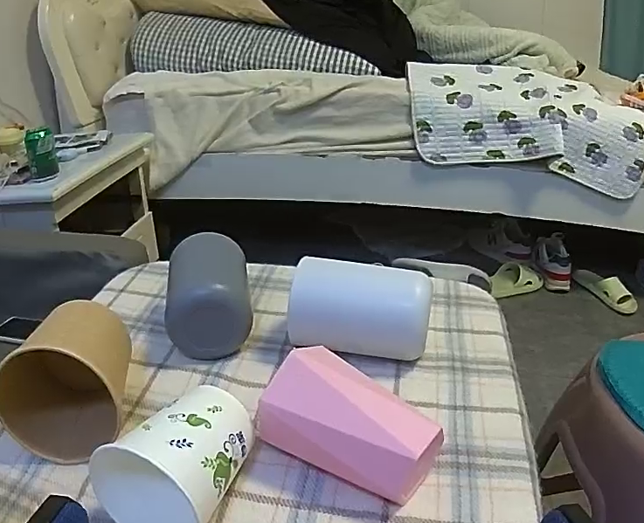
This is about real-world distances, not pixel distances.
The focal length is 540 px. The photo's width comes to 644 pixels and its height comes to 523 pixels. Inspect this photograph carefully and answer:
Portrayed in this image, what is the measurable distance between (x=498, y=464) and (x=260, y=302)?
0.269 meters

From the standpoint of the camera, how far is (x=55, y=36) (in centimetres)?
133.0

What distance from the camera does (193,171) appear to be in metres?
1.522

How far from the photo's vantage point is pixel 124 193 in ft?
4.648

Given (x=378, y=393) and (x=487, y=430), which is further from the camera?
(x=487, y=430)

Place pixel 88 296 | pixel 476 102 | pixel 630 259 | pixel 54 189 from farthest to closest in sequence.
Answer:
pixel 630 259 > pixel 476 102 > pixel 54 189 > pixel 88 296

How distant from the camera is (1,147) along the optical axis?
3.878 feet

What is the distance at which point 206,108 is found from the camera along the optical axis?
1.459 meters

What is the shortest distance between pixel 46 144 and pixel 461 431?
40.11 inches

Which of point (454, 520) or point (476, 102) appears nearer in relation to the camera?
point (454, 520)

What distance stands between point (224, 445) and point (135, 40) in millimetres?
1682

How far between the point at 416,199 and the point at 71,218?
88.4 cm

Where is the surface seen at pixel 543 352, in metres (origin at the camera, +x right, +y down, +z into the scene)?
(0.562, 0.216, 1.276)

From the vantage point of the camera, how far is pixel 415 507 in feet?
0.938

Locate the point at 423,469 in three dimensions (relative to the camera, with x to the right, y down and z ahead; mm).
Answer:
(59, 118, 290)

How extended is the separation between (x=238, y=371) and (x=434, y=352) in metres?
0.159

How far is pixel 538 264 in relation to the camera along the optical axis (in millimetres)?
1592

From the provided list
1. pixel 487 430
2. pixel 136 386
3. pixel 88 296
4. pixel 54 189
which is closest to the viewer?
pixel 487 430

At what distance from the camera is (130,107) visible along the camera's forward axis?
1481 mm

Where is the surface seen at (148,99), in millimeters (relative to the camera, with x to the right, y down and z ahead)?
(-495, -484, 1465)

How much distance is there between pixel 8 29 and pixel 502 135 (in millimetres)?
1375

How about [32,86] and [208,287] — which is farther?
[32,86]

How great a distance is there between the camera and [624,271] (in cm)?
163.6
